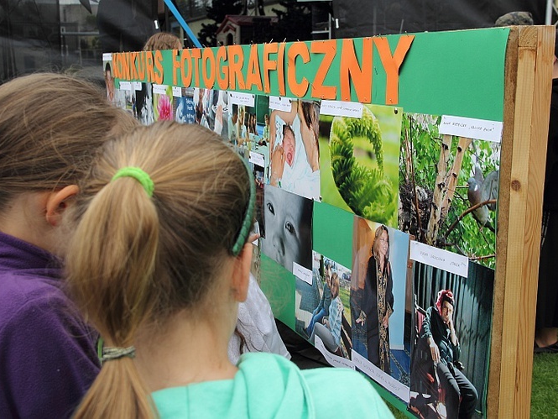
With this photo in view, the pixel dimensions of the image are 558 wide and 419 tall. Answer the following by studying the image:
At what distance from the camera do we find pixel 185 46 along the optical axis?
6.93 m

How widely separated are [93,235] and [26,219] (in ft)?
1.54

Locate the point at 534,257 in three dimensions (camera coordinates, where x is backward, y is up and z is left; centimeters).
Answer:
(-148, -12, -62)

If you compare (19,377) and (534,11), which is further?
(534,11)

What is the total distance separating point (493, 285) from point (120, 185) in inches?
41.6

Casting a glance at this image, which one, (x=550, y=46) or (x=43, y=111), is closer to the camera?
(x=43, y=111)

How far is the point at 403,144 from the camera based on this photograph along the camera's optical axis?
1.76 m

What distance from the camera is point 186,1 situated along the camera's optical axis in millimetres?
7904

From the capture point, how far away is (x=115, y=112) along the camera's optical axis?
1.28m

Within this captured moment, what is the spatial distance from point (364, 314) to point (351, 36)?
132 inches

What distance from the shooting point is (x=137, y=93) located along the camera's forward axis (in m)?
4.36

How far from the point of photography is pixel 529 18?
332 cm

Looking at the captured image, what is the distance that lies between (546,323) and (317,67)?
2152mm

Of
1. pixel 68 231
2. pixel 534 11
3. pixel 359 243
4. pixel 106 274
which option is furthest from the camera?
pixel 534 11

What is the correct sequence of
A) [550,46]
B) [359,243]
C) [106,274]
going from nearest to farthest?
[106,274] < [550,46] < [359,243]

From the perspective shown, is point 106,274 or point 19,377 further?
point 19,377

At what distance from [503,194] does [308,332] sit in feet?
4.00

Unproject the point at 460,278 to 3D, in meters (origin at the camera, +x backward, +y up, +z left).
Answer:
(-1.61, -0.18, -0.48)

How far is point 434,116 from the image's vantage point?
1.63 meters

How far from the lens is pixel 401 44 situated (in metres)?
1.71

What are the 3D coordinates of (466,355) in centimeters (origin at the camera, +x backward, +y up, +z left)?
(-161, -39, -49)

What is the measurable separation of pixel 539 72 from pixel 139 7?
489cm

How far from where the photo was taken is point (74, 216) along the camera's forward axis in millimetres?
897
